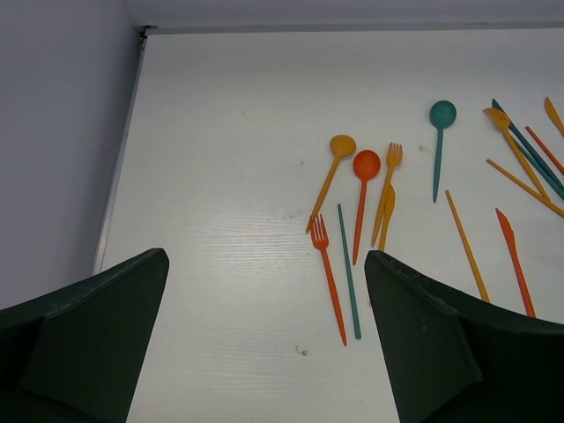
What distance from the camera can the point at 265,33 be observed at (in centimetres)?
63.5

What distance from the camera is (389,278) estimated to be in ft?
0.388

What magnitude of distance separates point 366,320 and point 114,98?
53.9 centimetres

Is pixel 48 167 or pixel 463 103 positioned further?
pixel 463 103

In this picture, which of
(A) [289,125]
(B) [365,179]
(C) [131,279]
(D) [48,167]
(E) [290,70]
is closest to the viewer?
(C) [131,279]

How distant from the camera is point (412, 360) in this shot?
98 mm

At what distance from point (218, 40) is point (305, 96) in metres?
0.206

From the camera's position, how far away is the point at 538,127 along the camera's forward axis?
541 millimetres

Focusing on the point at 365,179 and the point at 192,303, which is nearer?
the point at 192,303

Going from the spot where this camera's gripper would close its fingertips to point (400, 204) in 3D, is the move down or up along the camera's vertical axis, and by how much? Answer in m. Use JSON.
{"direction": "up", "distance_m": 0.035}

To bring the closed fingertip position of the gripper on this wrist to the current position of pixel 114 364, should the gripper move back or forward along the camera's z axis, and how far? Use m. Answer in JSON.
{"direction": "back", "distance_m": 0.046}

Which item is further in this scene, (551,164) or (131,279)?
(551,164)

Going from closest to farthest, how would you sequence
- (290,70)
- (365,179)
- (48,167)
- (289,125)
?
(48,167) < (365,179) < (289,125) < (290,70)

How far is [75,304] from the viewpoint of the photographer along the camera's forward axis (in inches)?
3.33

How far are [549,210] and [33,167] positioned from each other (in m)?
0.692

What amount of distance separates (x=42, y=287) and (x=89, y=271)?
9.3cm

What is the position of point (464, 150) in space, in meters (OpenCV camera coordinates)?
(0.290, -0.104, 0.531)

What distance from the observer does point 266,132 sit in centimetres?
55.6

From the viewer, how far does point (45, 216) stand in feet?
1.402

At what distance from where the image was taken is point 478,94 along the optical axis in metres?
0.568

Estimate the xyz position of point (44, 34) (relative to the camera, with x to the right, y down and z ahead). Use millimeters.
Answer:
(-291, -228, 424)

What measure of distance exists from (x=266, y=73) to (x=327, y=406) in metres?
0.521

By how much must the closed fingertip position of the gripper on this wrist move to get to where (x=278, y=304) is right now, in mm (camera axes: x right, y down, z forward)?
(5, 98, 307)

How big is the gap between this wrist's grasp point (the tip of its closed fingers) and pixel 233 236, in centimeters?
34.9

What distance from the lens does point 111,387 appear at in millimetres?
101

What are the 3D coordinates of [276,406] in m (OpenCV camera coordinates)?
(-0.002, 0.228, 0.413)

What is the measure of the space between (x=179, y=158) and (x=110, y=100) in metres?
0.167
